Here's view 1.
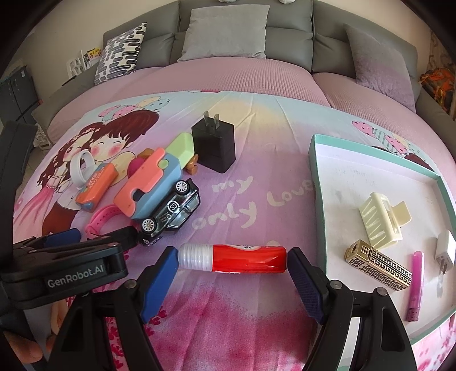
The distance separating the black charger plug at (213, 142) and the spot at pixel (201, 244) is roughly 10.0 centimeters.
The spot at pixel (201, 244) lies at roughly 11.4 centimeters from the camera.
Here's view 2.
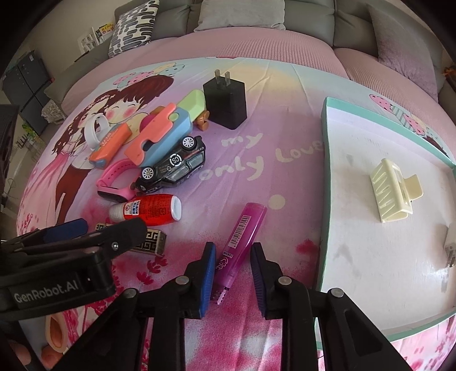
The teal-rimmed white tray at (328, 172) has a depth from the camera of 11.9 centimeters.
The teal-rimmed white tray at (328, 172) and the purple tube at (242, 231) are 8.0 centimeters apart.
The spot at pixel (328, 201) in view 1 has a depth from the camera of 15.9 centimeters.
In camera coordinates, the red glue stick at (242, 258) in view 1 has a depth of 10.8 centimeters.
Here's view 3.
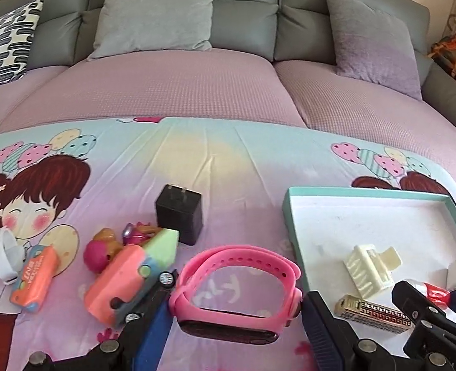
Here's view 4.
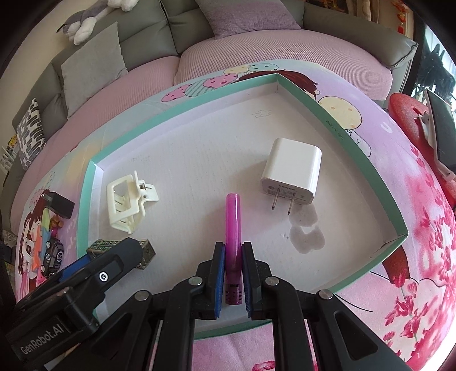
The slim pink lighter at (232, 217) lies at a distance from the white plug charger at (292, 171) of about 5.4 centimeters.
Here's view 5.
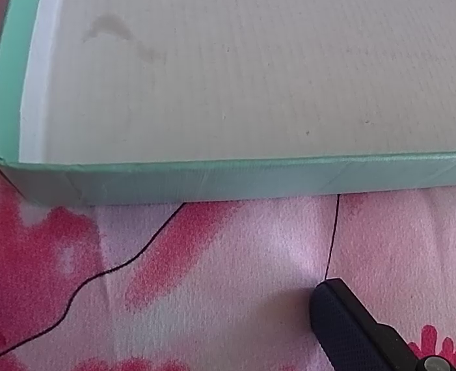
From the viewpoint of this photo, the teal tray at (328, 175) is 10.4 centimeters away.
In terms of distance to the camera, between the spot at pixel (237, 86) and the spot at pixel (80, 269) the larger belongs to the spot at pixel (237, 86).
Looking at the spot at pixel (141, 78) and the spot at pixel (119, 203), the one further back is the spot at pixel (141, 78).
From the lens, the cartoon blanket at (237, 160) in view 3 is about 34.1 centimeters away.
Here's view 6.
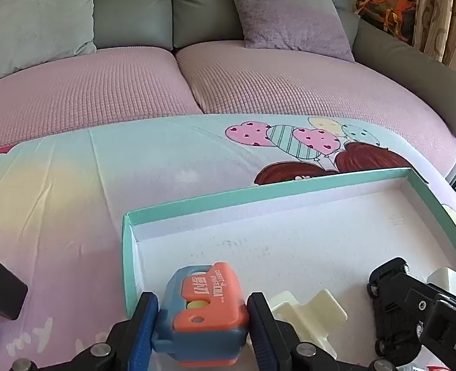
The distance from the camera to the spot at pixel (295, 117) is 36.6 centimeters.
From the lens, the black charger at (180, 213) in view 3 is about 22.0 centimeters away.
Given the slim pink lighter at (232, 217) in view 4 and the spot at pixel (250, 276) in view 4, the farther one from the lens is the slim pink lighter at (232, 217) in view 4.
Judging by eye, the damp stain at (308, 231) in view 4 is 12.5 centimeters from the camera.
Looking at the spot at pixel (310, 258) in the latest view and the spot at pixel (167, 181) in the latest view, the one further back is the spot at pixel (167, 181) in the latest view.
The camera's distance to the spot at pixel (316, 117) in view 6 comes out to 37.6 centimeters.
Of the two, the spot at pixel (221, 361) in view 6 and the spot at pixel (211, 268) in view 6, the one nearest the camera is the spot at pixel (221, 361) in view 6.
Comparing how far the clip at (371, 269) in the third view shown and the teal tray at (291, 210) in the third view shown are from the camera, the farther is the teal tray.
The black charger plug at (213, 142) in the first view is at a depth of 16.4 centimeters.
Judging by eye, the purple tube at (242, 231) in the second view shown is 12.1 centimeters from the camera.
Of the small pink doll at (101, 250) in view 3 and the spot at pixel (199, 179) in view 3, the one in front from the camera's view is the small pink doll at (101, 250) in view 3.
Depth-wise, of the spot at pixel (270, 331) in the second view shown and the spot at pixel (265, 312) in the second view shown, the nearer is the spot at pixel (265, 312) in the second view shown.
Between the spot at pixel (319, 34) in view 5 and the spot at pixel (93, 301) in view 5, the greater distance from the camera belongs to the spot at pixel (319, 34) in view 5.
